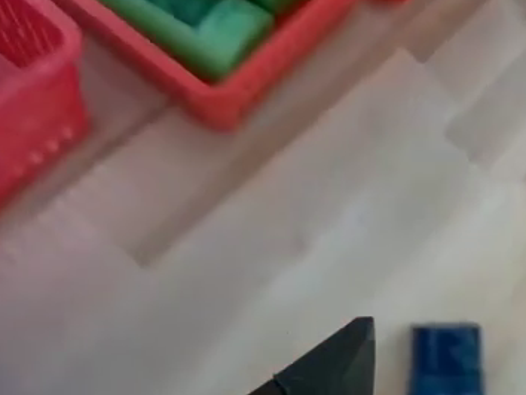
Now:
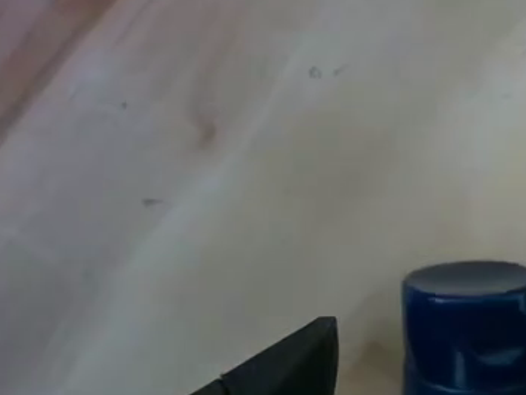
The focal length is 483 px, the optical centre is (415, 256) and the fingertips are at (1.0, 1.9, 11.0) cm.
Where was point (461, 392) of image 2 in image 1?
[444, 378]
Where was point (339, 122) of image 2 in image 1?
[372, 245]
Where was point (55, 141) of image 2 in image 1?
[215, 240]
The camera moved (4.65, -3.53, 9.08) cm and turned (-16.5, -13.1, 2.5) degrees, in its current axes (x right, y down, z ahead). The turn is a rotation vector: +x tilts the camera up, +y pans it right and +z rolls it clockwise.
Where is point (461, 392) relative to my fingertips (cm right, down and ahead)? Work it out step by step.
In image 1: (444, 378)
Lens distortion: small
Without the rotation = (444, 378) rotated by (16.5, 13.1, -2.5) degrees = (559, 234)
Parallax in y = 234 - 392 = -158 px
Pixels from centre = 234 - 256 = -22 px
Depth = (focal length * move down - pixels from centre * move ahead) / parallax = (483 * (-3.53) - (-22) * 9.08) / (-158) = (-1704.99 - (-199.76)) / (-158) = -1505.23 / (-158) = 9.5 cm
Right of the camera = (x - centre x) * depth / focal length = (461 - 415) * 9.5 / 483 = 0.9 cm
Down from the camera = (y - centre y) * depth / focal length = (392 - 256) * 9.5 / 483 = 2.7 cm
Offset = (right, down, depth) - fingertips = (0.9, 2.7, 9.5) - (1.0, 1.9, 11.0) = (-0.1, 0.8, -1.5) cm
Would closing now pinch that exact spot? yes
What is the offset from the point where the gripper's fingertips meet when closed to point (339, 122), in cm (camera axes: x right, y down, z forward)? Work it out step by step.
In image 1: (372, 245)
Lens distortion: small
Without the rotation = (372, 245) rotated by (16.5, 13.1, -2.5) degrees = (481, 99)
Parallax in x = 481 - 339 = 142 px
Pixels from centre = 481 - 415 = 66 px
Depth = (focal length * move right - pixels from centre * move ahead) / parallax = (483 * 4.65 - 66 * 9.08) / 142 = (2245.95 - 599.28) / 142 = 1646.67 / 142 = 11.6 cm
Right of the camera = (x - centre x) * depth / focal length = (339 - 415) * 11.6 / 483 = -1.8 cm
Down from the camera = (y - centre y) * depth / focal length = (122 - 256) * 11.6 / 483 = -3.2 cm
Offset = (right, down, depth) - fingertips = (-1.8, -3.2, 11.6) - (1.0, 1.9, 11.0) = (-2.8, -5.1, 0.6) cm
Would closing now pinch that exact spot? no
